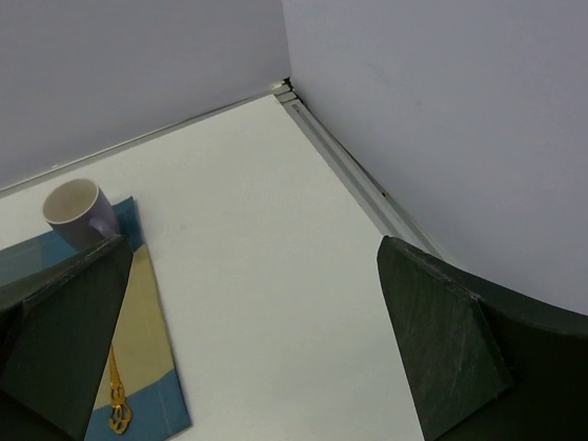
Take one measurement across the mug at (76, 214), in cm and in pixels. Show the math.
Physical span ≈ 7.7 cm
Opposite edges: (51, 226), (108, 201)
Span in the image = √((108 − 51)² + (226 − 201)²) = 62 px
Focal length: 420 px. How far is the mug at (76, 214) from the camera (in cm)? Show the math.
Depth = focal length × physical span ÷ span in the image = 420 × 7.7 ÷ 62 = 52.2 cm
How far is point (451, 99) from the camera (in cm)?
41.3
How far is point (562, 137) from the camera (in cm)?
31.1
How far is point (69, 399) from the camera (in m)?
0.103
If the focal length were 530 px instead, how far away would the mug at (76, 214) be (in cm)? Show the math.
Depth = focal length × physical span ÷ span in the image = 530 × 7.7 ÷ 62 = 65.8 cm
